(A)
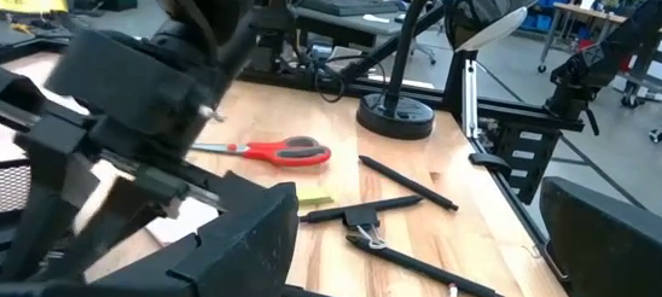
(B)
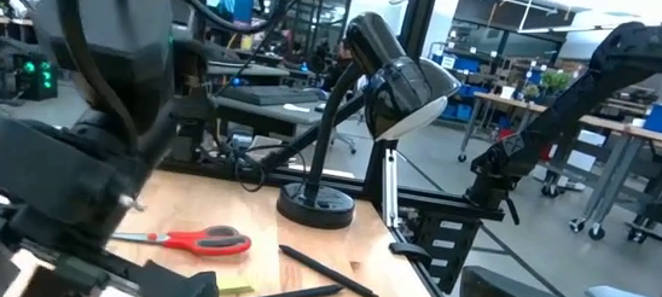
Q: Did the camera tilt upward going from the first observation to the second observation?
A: yes
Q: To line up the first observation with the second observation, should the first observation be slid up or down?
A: down
